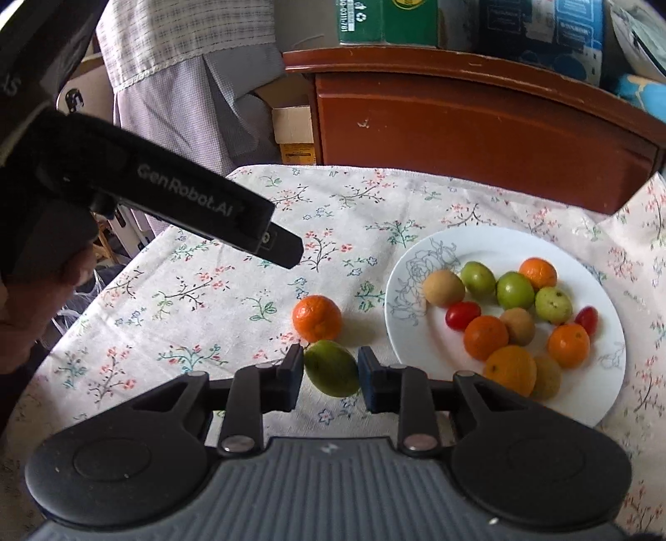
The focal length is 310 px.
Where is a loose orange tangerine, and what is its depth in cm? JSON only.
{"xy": [317, 317], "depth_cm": 19.3}
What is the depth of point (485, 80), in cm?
22.8
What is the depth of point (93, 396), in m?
0.179
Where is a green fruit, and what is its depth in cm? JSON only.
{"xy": [331, 368], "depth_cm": 13.2}
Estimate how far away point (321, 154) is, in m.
0.396
